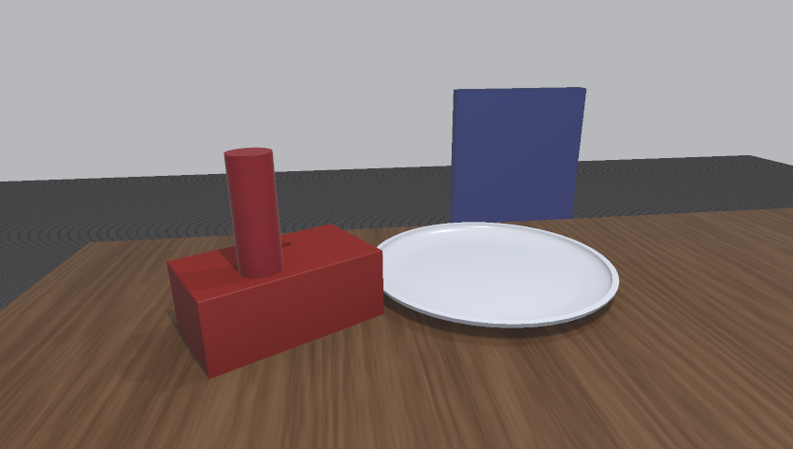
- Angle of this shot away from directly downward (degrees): 71°
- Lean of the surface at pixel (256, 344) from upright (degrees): 0°
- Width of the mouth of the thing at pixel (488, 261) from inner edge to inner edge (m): 0.163 m
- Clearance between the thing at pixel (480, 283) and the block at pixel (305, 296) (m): 0.004 m
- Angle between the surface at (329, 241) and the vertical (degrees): 90°
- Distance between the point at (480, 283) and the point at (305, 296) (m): 0.128 m
